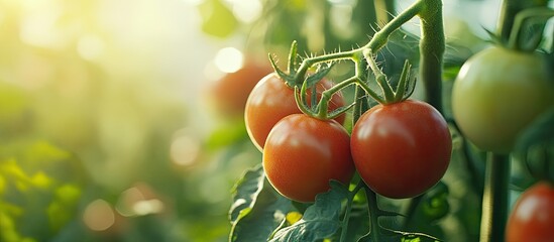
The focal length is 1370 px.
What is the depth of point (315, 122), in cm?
69.6
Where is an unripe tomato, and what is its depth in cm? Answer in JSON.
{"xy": [501, 96], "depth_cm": 69.5}
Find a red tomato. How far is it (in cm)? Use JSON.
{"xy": [401, 148], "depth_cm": 66.9}
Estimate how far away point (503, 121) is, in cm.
70.1
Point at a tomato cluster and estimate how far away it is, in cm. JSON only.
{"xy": [336, 154], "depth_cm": 68.9}
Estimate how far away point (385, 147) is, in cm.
67.1
